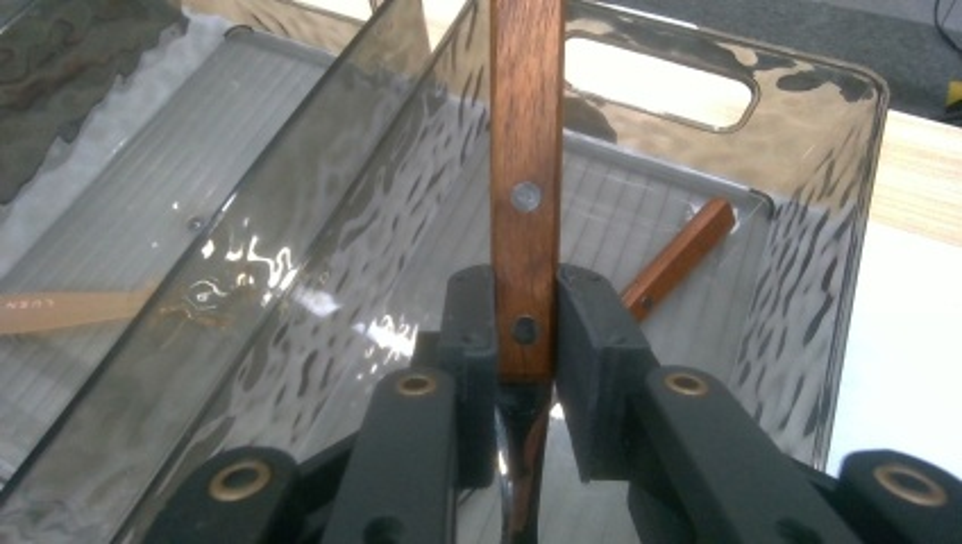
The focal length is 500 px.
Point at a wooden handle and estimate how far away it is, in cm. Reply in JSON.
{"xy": [525, 73], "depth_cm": 8.2}
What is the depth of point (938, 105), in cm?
103.0
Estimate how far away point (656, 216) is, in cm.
23.6
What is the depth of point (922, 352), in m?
0.204
